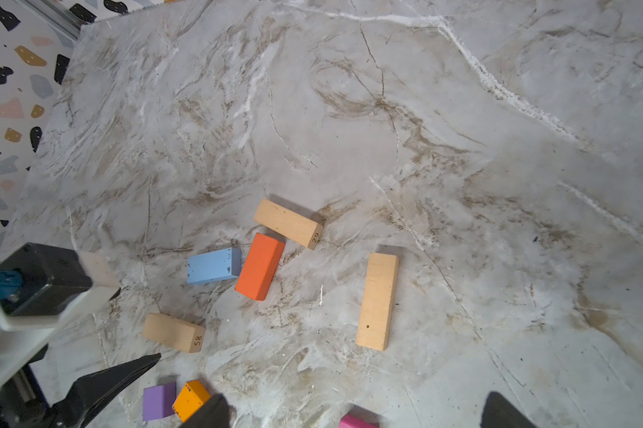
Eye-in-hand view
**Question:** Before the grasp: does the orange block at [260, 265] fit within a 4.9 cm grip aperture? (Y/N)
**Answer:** Y

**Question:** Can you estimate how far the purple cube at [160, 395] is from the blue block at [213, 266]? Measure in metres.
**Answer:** roughly 0.133 m

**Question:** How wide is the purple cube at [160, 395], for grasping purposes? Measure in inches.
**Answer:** roughly 1.3 in

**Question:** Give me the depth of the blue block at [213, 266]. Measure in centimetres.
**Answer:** roughly 30.4 cm

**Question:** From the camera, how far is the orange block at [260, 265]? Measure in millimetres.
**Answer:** roughly 284 mm

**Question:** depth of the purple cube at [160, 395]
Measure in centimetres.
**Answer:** roughly 29.0 cm

